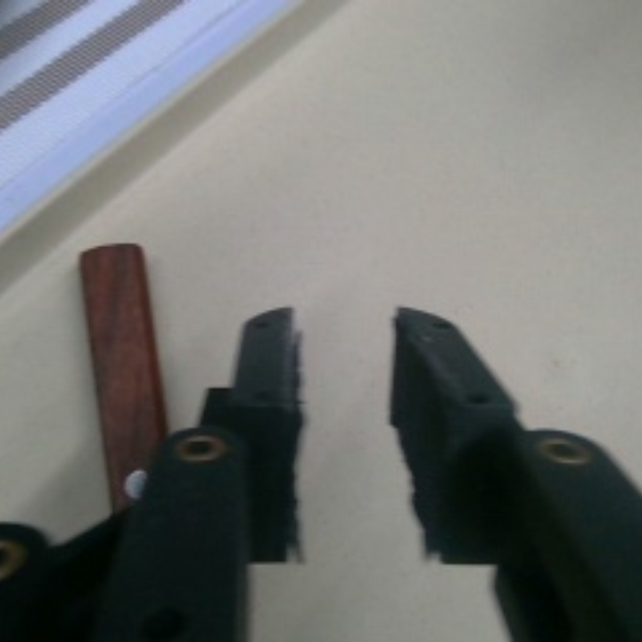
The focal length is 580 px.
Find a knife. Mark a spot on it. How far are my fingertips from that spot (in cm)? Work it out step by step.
Where the fingertips would meet: at (343, 360), depth ≈ 11.4 cm
Knife: at (124, 367), depth ≈ 13.6 cm
Forward = object depth − fingertip depth = 13.6 − 11.4 = 2.2 cm
Right of the fingertips ≈ -4.9 cm
Down from the fingertips ≈ 0.3 cm
Distance = √(forward² + right² + down²) = √(2.2² + (-4.9)² + 0.3²) = 5.4 cm
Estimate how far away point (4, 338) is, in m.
0.14
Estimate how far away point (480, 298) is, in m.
0.17
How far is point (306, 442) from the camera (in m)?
0.14
